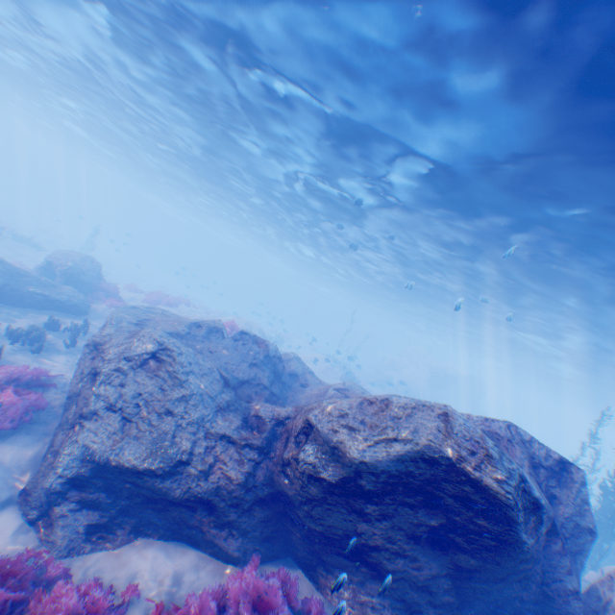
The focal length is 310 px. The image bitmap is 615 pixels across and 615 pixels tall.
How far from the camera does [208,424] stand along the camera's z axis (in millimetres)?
6773

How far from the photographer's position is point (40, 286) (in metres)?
15.2

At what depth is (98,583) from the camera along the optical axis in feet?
15.5

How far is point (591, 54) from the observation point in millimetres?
5984

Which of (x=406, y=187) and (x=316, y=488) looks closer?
(x=316, y=488)

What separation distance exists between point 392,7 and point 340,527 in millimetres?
10864

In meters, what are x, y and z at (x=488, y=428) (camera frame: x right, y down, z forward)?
(3.89, 2.59, 6.61)

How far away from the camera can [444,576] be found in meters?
5.40

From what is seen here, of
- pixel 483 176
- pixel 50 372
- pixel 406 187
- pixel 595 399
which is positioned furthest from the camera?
pixel 595 399

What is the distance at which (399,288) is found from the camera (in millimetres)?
31906

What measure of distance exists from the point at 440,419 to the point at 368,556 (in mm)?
2769

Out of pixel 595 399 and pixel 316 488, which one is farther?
pixel 595 399

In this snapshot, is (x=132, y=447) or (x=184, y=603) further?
(x=132, y=447)

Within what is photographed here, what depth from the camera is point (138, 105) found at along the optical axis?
764 inches

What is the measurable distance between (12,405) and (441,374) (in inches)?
1698

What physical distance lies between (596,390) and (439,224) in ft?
104

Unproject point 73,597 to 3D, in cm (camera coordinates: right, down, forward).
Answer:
(-326, 404, 429)

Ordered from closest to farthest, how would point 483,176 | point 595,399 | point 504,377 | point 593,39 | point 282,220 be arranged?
point 593,39
point 483,176
point 282,220
point 595,399
point 504,377

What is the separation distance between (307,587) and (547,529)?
4353mm

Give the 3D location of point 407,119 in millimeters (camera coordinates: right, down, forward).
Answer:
(3199, -5985, 9797)

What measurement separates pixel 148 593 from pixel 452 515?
5.13 metres

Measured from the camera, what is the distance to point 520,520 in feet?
14.5

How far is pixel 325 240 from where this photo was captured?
92.6 ft
